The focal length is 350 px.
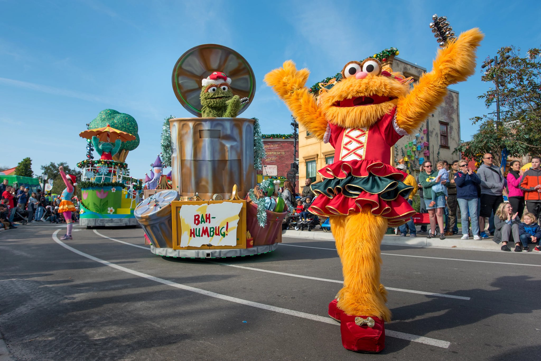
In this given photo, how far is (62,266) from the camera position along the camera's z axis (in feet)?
19.8

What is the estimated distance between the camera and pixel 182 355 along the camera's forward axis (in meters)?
2.47

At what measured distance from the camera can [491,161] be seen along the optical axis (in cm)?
814

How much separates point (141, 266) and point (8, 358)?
342 centimetres

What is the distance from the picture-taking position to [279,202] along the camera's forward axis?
262 inches

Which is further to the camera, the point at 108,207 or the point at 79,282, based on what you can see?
the point at 108,207

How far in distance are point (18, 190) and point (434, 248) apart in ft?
65.7

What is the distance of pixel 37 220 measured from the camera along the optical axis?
22.0 m

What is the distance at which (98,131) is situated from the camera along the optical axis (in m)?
18.4

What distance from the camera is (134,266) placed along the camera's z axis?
5895 millimetres

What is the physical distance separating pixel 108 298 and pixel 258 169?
3.86 meters

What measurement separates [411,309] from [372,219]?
120 cm

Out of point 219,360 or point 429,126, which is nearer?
point 219,360

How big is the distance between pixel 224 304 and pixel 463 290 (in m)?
2.75

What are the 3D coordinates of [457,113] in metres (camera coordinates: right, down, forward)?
(10.95, -3.90, 20.77)

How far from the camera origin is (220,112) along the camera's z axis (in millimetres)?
7051

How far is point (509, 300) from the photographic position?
3676 millimetres

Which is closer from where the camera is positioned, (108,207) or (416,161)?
(108,207)

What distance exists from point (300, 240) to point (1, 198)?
1463 cm

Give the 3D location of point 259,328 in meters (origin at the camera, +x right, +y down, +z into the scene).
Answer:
(-0.09, 1.23, 2.94)

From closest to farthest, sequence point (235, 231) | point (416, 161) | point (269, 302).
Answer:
point (269, 302), point (235, 231), point (416, 161)

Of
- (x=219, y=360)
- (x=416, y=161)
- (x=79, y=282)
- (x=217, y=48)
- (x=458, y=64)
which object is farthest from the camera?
(x=416, y=161)

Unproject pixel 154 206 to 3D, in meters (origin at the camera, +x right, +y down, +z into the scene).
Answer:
(-2.00, 0.46, 6.11)
